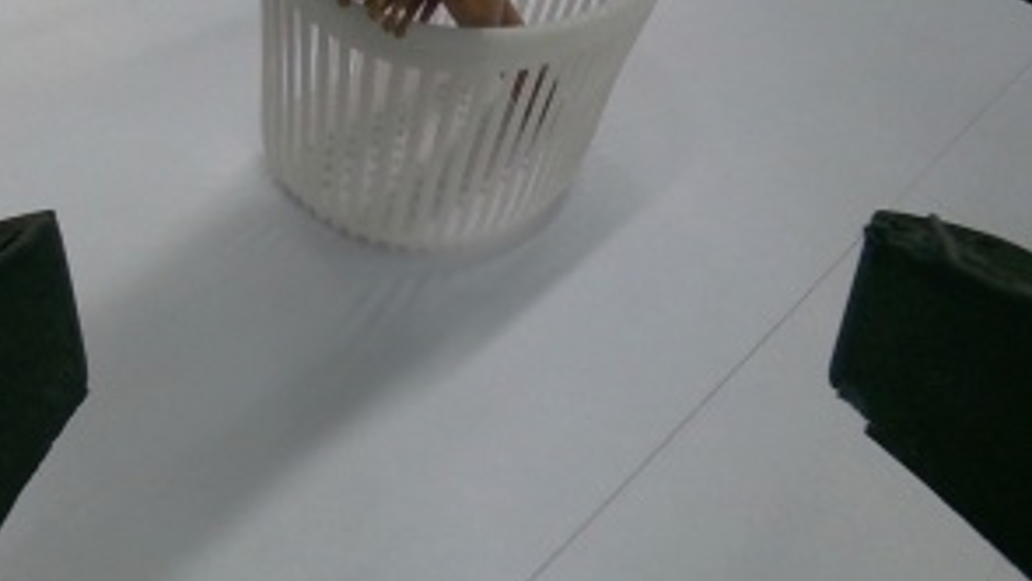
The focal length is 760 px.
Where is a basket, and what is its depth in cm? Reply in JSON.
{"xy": [432, 124], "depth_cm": 20.6}
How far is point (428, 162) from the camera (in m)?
0.222
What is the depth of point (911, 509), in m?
0.234
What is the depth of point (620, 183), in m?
0.300
